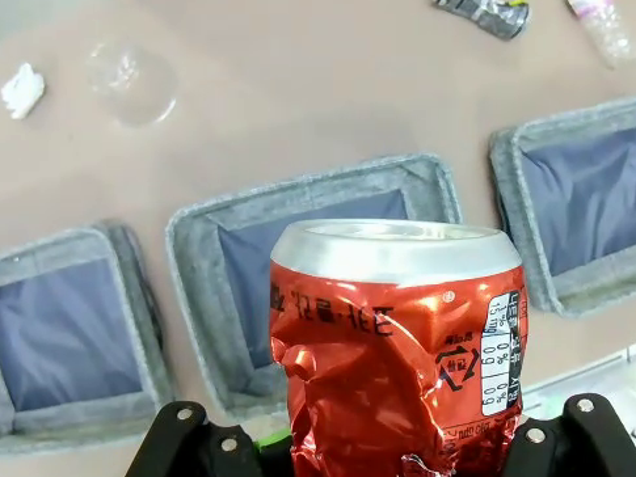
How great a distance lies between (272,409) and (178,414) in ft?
1.197

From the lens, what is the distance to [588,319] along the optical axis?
54.4cm

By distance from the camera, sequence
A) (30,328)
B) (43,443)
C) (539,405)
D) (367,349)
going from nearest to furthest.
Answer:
(367,349), (43,443), (30,328), (539,405)

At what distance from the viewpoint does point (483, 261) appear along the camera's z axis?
0.094m

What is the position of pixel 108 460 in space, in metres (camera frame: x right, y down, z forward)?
(-0.274, 0.280, 0.522)

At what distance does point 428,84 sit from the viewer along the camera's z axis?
522 mm

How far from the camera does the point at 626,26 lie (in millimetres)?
491

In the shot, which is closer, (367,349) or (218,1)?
(367,349)

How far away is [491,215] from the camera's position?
530 millimetres

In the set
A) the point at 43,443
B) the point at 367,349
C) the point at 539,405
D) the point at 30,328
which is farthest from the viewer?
the point at 539,405

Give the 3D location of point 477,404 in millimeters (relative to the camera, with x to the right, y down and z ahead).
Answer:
(34, 36, 93)

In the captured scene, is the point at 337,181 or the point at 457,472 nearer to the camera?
the point at 457,472

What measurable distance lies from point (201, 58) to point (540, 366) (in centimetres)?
55.8

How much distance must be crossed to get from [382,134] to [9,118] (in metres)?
0.464

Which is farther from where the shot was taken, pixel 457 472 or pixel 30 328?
pixel 30 328

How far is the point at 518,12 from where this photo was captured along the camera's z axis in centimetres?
47.6

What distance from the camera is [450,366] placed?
91 millimetres

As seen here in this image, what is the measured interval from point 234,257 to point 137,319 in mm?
125

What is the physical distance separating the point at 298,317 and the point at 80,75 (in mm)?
536

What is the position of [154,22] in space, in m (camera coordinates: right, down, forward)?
(-0.198, -0.256, 0.504)

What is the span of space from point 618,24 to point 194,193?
57.3cm

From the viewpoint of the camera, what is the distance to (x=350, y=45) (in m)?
0.516

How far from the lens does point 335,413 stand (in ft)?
0.317
